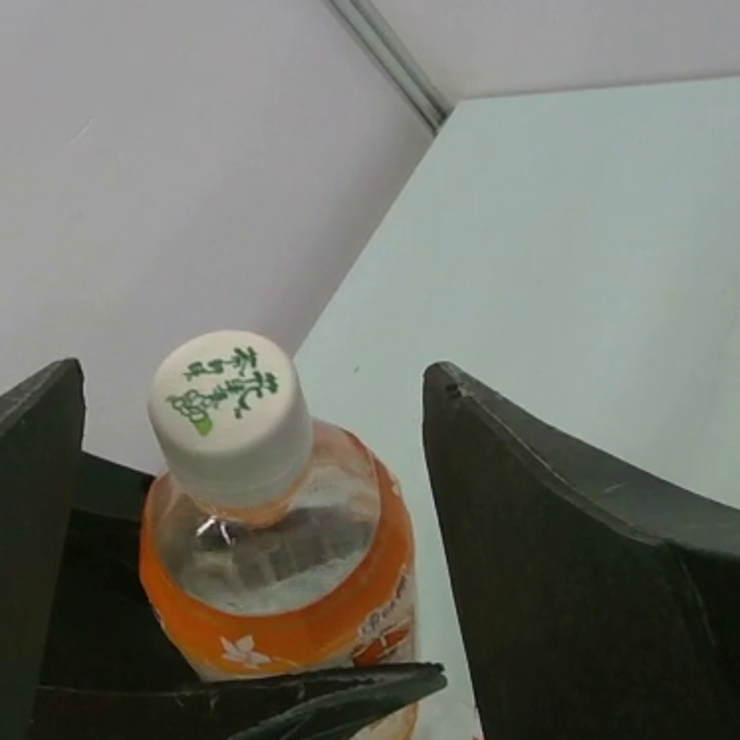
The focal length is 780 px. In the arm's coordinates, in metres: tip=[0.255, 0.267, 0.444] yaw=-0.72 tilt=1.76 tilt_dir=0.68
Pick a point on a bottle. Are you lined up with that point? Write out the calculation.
Bottle: at (276, 570)
Spot straight below the gripper: (272, 399)
Gap right in the image ≈ -0.032 m
Gap up in the image ≈ -0.006 m
Image right, in the arm's axes = (cos(yaw), sin(yaw)) = (cos(-0.72), sin(-0.72)) = (0.752, -0.659)
Image up, in the arm's axes = (-sin(yaw), cos(yaw)) = (0.659, 0.752)
Move = gap right × image right + gap up × image up = -0.032 × (0.752, -0.659) + (-0.006) × (0.659, 0.752) = (-0.028, 0.017) m
Goal = tip + move = (0.255, 0.267) + (-0.028, 0.017) = (0.227, 0.284) m
Length of the move = √((-0.028)² + 0.017²) = 0.033 m
Lined up (within 0.02 m)? 0.033 ≥ 0.02, so no
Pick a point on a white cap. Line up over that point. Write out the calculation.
White cap: at (233, 425)
Spot straight below the gripper: (272, 399)
Gap right in the image ≈ -0.009 m
Gap up in the image ≈ -0.003 m
Image right, in the arm's axes = (cos(yaw), sin(yaw)) = (cos(-0.72), sin(-0.72)) = (0.752, -0.659)
Image up, in the arm's axes = (-sin(yaw), cos(yaw)) = (0.659, 0.752)
Move = gap right × image right + gap up × image up = -0.009 × (0.752, -0.659) + (-0.003) × (0.659, 0.752) = (-0.009, 0.004) m
Goal = tip + move = (0.255, 0.267) + (-0.009, 0.004) = (0.246, 0.271) m
Length of the move = √((-0.009)² + 0.004²) = 0.010 m
Lined up before the move (within 0.02 m)? 0.010 < 0.02, so yes
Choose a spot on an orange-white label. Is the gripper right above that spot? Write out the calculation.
Orange-white label: at (360, 625)
Spot straight below the gripper: (272, 399)
Gap right in the image ≈ -0.031 m, after correcting for the viewing angle (in raw pixels, the point is right of the landing spot)
Gap up in the image ≈ -0.006 m
Image right, in the arm's axes = (cos(yaw), sin(yaw)) = (cos(-0.72), sin(-0.72)) = (0.752, -0.659)
Image up, in the arm's axes = (-sin(yaw), cos(yaw)) = (0.659, 0.752)
Move = gap right × image right + gap up × image up = -0.031 × (0.752, -0.659) + (-0.006) × (0.659, 0.752) = (-0.027, 0.016) m
Goal = tip + move = (0.255, 0.267) + (-0.027, 0.016) = (0.228, 0.283) m
Length of the move = √((-0.027)² + 0.016²) = 0.031 m
Lined up (within 0.02 m)? 0.031 ≥ 0.02, so no
